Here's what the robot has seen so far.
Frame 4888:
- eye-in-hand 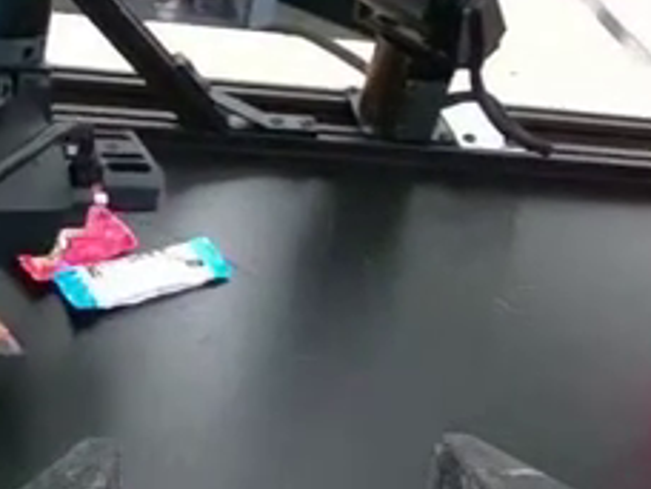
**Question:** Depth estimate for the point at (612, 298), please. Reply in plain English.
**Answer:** The distance between the lens and the point at (612, 298) is 59.9 centimeters.

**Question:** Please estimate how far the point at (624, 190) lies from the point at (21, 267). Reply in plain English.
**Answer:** The actual distance between the point at (624, 190) and the point at (21, 267) is close to 43.5 centimeters.

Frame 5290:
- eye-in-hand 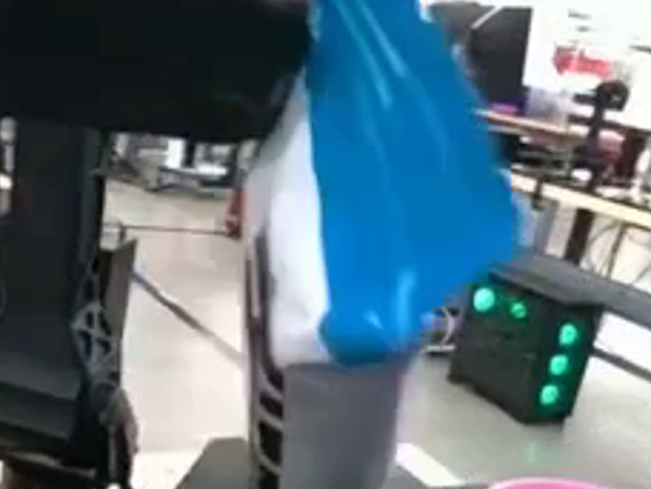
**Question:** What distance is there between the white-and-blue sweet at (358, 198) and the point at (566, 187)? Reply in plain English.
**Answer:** The vector from the white-and-blue sweet at (358, 198) to the point at (566, 187) has a length of 358.6 centimeters.

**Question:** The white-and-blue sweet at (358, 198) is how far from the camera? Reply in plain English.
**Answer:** The camera sees the white-and-blue sweet at (358, 198) at a depth of 6.6 centimeters.

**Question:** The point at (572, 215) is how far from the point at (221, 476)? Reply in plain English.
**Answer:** The point at (221, 476) and the point at (572, 215) sit about 389.9 centimeters from each other.

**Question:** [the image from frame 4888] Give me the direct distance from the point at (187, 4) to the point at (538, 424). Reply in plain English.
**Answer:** Measured point to point, the point at (187, 4) and the point at (538, 424) are 212.7 centimeters apart.

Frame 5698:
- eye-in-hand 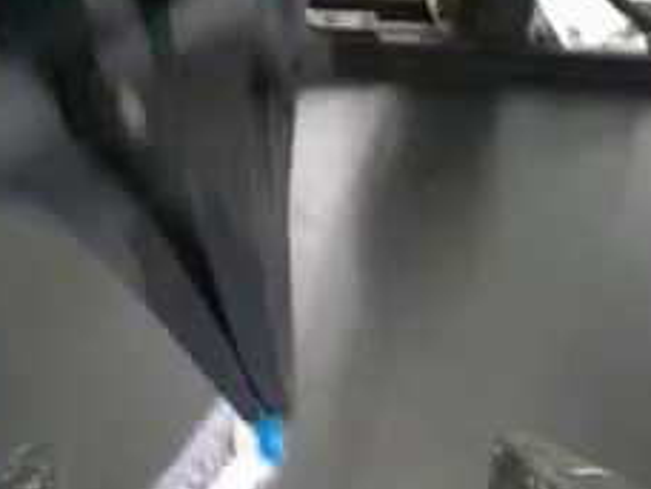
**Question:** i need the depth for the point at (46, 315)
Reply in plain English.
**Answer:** The depth of the point at (46, 315) is 37.3 centimeters.

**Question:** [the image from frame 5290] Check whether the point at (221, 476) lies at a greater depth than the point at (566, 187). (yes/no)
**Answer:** no

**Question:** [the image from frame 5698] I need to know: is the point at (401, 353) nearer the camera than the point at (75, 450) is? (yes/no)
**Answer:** no

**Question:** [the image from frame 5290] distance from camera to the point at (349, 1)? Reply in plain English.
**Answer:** The camera is separated from the point at (349, 1) by 6.9 centimeters.

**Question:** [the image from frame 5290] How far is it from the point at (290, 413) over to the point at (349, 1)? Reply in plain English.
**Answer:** The actual distance between the point at (290, 413) and the point at (349, 1) is close to 3.0 centimeters.

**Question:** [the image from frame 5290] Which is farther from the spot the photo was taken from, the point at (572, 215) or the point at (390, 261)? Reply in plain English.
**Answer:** Out of the point at (572, 215) and the point at (390, 261), the one further from the camera is the point at (572, 215).

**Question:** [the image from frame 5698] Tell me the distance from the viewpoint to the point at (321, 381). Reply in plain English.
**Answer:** The photo places the point at (321, 381) at a depth of 36.4 centimeters.

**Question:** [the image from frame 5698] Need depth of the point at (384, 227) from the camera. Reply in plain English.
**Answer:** Along the camera's viewing axis, the point at (384, 227) is 44.1 centimeters out.

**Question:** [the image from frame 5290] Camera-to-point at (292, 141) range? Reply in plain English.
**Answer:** In camera coordinates, the point at (292, 141) has a depth of 7.1 centimeters.

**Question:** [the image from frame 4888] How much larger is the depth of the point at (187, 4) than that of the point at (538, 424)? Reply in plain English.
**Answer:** From the camera, the point at (187, 4) is more distant than the point at (538, 424) by 194.8 centimeters.

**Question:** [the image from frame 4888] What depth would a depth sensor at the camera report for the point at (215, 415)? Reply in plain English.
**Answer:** Judging by eye, the point at (215, 415) is 44.6 centimeters from the camera.

